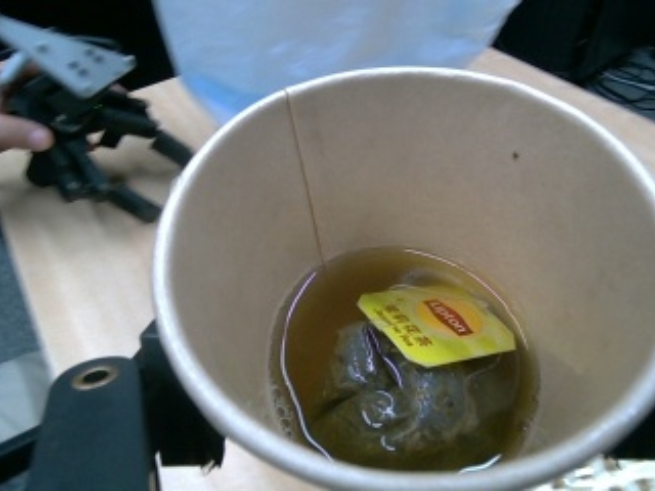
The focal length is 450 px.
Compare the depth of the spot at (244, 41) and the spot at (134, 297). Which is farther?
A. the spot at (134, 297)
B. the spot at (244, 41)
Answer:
A. the spot at (134, 297)
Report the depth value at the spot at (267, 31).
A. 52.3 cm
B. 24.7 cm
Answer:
B. 24.7 cm
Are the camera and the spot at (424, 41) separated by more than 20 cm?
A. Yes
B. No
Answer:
A. Yes
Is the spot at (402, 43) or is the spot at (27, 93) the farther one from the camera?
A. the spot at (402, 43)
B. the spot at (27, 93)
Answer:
B. the spot at (27, 93)
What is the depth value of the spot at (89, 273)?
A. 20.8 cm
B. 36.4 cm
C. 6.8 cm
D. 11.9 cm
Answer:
B. 36.4 cm
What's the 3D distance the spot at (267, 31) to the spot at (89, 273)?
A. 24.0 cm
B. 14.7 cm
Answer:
A. 24.0 cm
